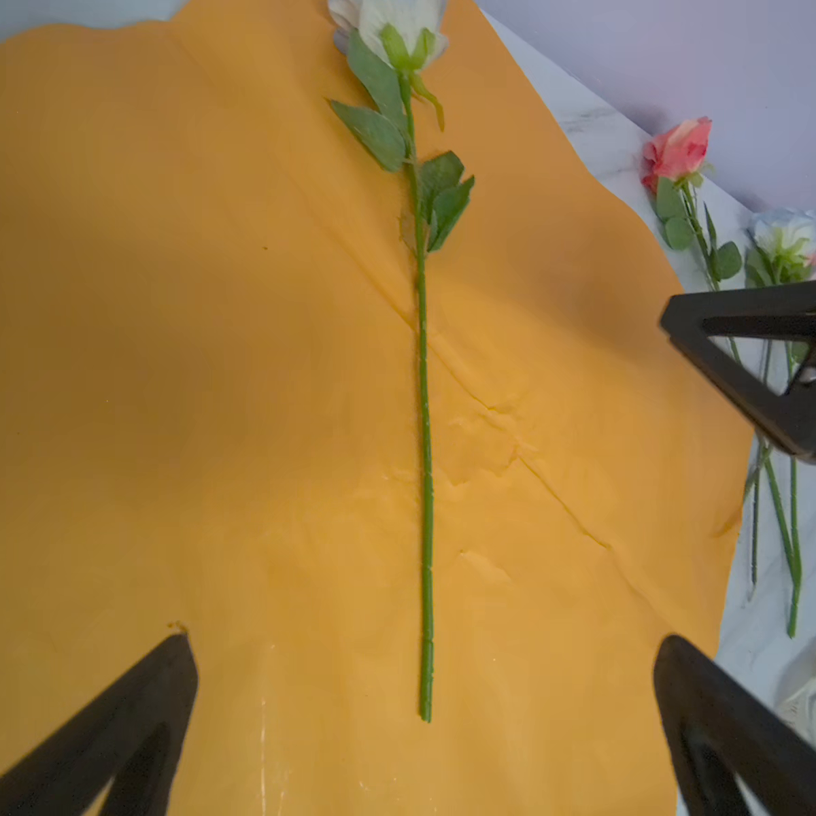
> Tell me how far the end effector's fingertips are from the wrapping paper near [103, 412].
18.4cm
